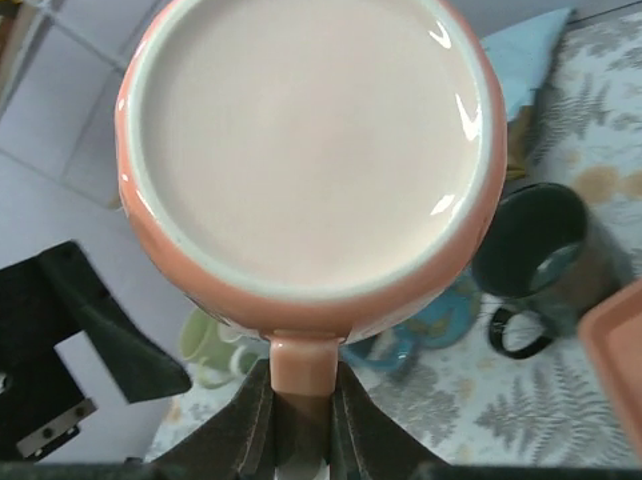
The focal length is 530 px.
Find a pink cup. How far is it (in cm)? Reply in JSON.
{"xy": [308, 316], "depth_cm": 9.7}
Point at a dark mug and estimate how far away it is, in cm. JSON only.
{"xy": [546, 258], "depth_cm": 43.4}
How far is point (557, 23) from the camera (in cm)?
52.0
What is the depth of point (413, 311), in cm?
10.5
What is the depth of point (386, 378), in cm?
53.8
